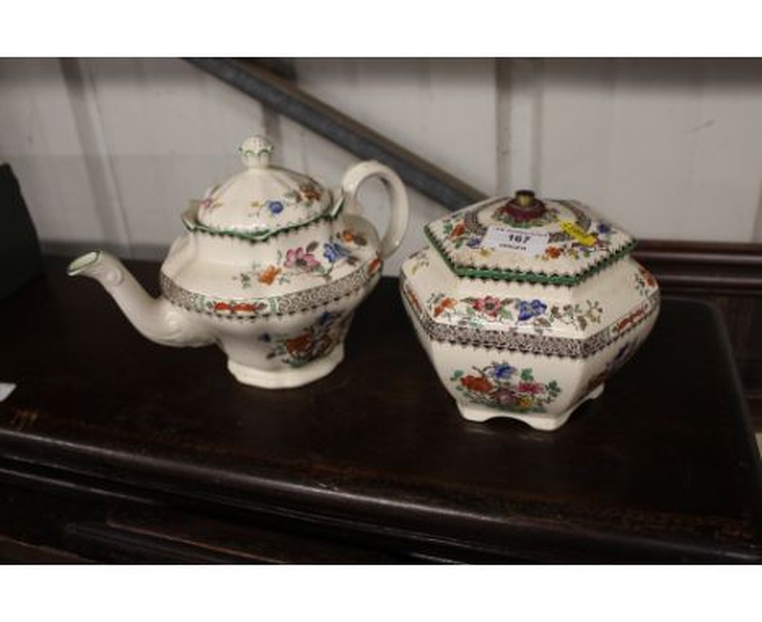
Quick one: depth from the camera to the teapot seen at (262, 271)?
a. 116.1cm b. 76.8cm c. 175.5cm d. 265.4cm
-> b.
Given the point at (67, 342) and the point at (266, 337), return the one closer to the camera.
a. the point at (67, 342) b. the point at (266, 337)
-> b.
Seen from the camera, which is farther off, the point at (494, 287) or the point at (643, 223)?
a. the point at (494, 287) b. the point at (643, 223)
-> b.
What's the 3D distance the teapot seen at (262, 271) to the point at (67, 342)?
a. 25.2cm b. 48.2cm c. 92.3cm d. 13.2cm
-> a.
